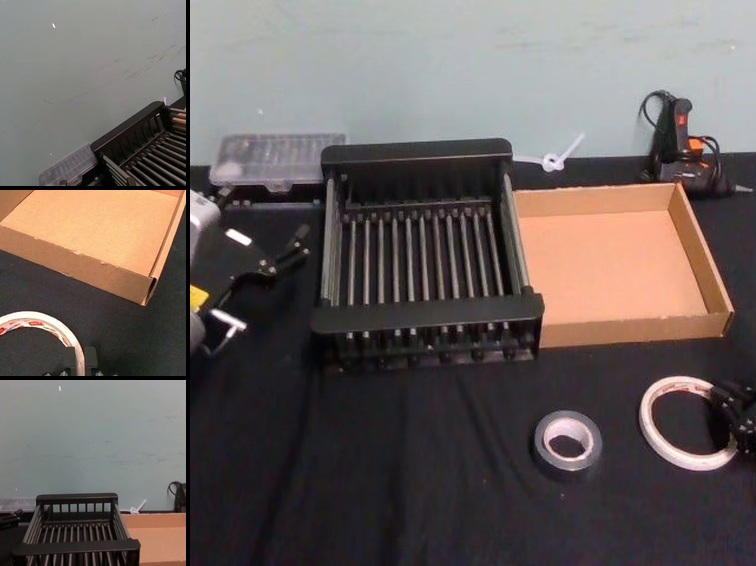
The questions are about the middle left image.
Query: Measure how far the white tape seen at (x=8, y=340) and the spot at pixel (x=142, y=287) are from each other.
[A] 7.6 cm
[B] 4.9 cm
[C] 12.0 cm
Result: [C] 12.0 cm
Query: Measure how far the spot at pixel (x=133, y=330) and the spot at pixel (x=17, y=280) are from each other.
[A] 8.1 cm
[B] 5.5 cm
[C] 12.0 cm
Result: [C] 12.0 cm
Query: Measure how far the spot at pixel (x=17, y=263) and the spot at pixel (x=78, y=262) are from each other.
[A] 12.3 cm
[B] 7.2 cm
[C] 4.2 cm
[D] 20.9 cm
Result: [B] 7.2 cm
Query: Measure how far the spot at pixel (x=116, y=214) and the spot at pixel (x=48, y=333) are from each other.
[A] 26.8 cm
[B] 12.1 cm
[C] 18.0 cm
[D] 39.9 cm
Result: [C] 18.0 cm
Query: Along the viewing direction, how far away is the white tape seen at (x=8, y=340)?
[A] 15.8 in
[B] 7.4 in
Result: [B] 7.4 in
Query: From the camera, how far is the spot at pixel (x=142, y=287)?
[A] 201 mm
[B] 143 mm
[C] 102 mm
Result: [A] 201 mm
